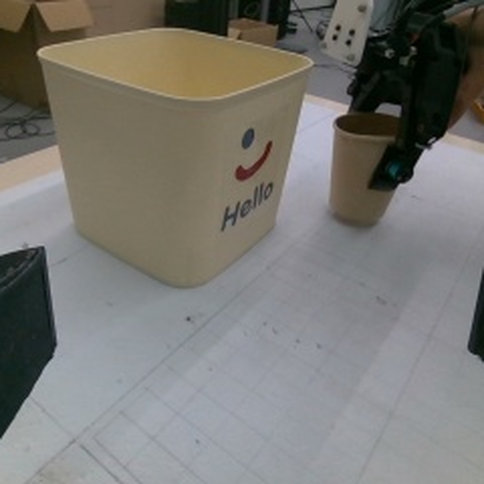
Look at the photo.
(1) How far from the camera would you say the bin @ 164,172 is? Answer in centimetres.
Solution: That's 28 centimetres.
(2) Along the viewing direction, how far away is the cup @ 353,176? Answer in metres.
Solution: About 0.39 metres.
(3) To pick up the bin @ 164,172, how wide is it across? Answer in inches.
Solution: It's about 7 inches across.
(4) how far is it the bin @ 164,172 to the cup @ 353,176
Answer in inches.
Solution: Roughly 8 inches in a straight line.
